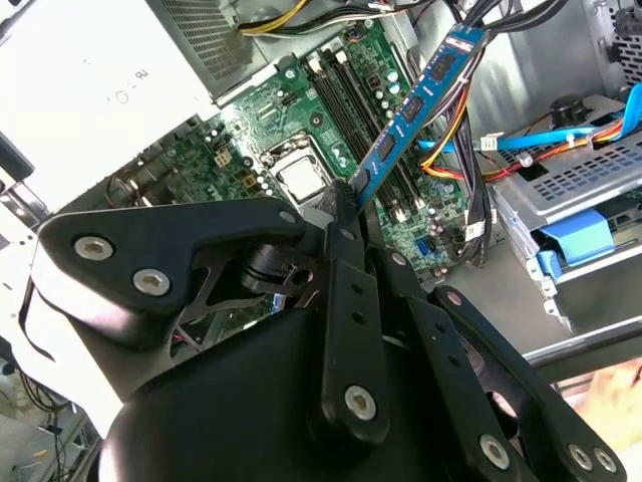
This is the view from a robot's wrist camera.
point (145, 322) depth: 70 mm
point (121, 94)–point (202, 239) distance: 154 mm
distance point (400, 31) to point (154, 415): 323 mm
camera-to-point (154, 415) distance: 57 mm
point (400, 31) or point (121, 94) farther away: point (400, 31)
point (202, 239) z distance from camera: 91 mm
